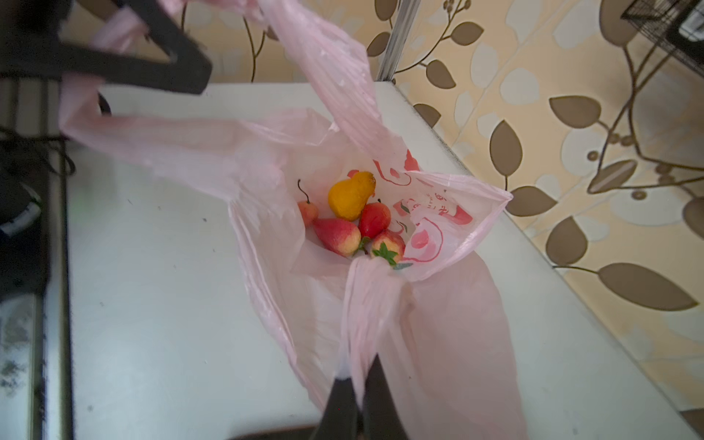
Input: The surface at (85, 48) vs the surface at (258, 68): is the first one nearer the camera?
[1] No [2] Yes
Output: 2
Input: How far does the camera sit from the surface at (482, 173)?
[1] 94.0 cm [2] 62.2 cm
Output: 2
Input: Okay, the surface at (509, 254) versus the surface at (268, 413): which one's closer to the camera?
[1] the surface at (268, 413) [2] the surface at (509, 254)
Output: 1
